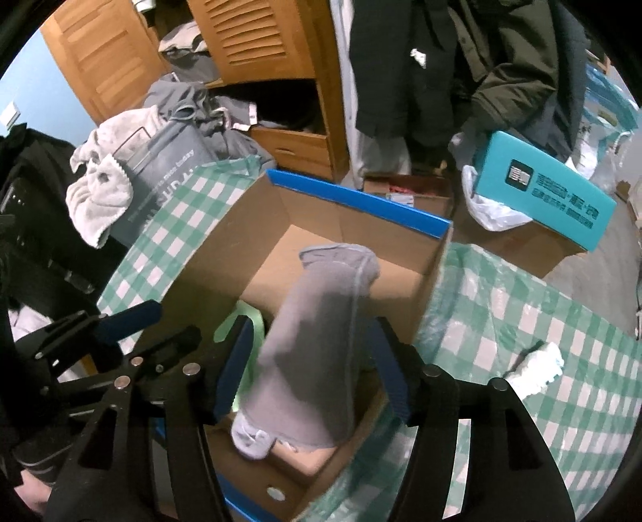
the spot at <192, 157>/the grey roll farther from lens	The spot at <192, 157>
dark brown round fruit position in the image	Not in view
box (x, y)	<417, 240>
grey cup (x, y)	Not in this picture
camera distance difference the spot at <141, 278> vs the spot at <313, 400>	212 mm
